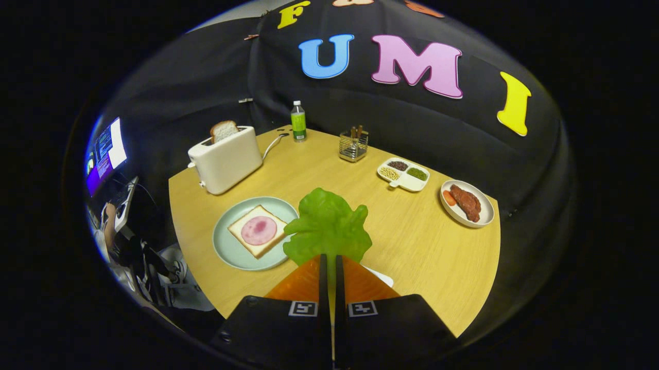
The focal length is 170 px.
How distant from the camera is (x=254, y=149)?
1.613ft

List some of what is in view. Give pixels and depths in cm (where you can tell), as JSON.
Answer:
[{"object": "wooden table", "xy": [427, 252], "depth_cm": 29.7}, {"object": "leafy greens", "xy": [328, 227]}, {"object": "white toaster", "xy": [226, 159], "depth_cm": 40.8}, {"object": "lit screen", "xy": [105, 154]}, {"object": "pale green plate", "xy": [226, 246], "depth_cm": 28.4}, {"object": "green-labelled bottle", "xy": [298, 121], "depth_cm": 67.2}]

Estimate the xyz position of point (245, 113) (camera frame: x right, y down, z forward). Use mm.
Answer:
(-664, -667, 1003)

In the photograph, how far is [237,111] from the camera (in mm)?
935

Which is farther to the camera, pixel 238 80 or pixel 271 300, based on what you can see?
pixel 238 80

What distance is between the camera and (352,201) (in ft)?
1.431

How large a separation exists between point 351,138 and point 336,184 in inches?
7.32

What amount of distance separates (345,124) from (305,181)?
44.8 cm

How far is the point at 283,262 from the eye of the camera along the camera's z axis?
0.940 ft

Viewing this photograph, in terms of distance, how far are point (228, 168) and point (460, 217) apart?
25.90 inches

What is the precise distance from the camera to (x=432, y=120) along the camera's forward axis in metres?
0.509

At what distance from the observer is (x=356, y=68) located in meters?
0.524

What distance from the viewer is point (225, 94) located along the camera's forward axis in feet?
2.535

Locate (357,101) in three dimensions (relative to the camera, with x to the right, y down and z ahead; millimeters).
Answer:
(103, -460, 645)

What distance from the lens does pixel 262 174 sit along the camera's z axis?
0.539 meters

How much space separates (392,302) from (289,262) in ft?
0.883

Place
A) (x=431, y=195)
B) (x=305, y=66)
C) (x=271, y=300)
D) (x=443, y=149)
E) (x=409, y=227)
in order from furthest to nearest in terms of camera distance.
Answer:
(x=305, y=66)
(x=443, y=149)
(x=431, y=195)
(x=409, y=227)
(x=271, y=300)

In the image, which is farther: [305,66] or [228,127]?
[305,66]
